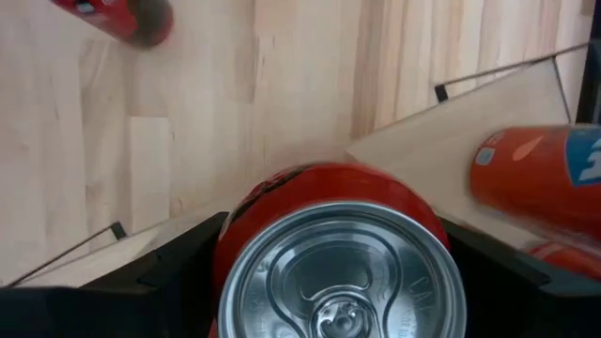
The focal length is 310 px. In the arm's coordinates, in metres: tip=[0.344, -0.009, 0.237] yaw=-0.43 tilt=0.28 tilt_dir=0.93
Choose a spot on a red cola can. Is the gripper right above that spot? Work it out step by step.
Red cola can: at (136, 20)
Where the gripper would land: (327, 222)
Gap right in the picture ≈ -0.138 m
Gap up in the picture ≈ 0.135 m
Picture right, in the arm's axes = (cos(yaw), sin(yaw)) = (cos(-0.43), sin(-0.43)) = (0.909, -0.417)
Picture up, in the arm's axes = (-sin(yaw), cos(yaw)) = (0.417, 0.909)
Move = gap right × picture right + gap up × picture up = -0.138 × (0.909, -0.417) + 0.135 × (0.417, 0.909) = (-0.069, 0.180) m
Target = tip + move = (0.344, -0.009) + (-0.069, 0.180) = (0.275, 0.171) m
Distance to move = √((-0.069)² + 0.180²) = 0.193 m
Lined up (within 0.02 m)? 0.193 ≥ 0.02, so no
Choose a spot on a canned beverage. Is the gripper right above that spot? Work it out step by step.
Canned beverage: at (334, 268)
Where the gripper would land: (327, 222)
Gap right in the picture ≈ -0.004 m
Gap up in the picture ≈ -0.002 m
Picture right, in the arm's axes = (cos(yaw), sin(yaw)) = (cos(-0.43), sin(-0.43)) = (0.909, -0.417)
Picture up, in the arm's axes = (-sin(yaw), cos(yaw)) = (0.417, 0.909)
Move = gap right × picture right + gap up × picture up = -0.004 × (0.909, -0.417) + (-0.002) × (0.417, 0.909) = (-0.004, 0.000) m
Target = tip + move = (0.344, -0.009) + (-0.004, 0.000) = (0.340, -0.009) m
Distance to move = √((-0.004)² + 0.000²) = 0.004 m
Lined up (within 0.02 m)? 0.004 < 0.02, so yes
